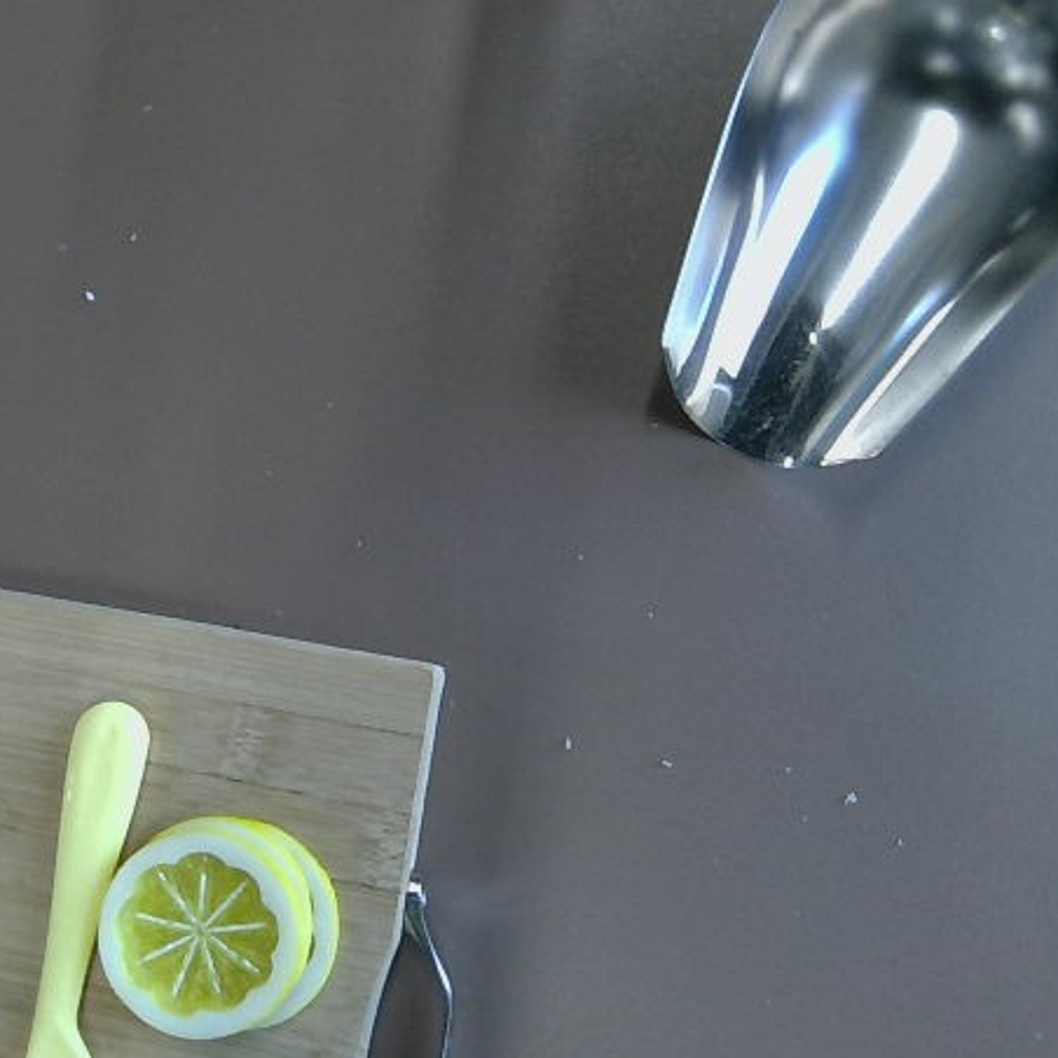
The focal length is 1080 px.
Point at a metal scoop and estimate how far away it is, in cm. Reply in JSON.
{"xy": [916, 150], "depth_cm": 29.2}
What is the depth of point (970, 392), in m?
0.309
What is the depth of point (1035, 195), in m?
0.284
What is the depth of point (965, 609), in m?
0.306
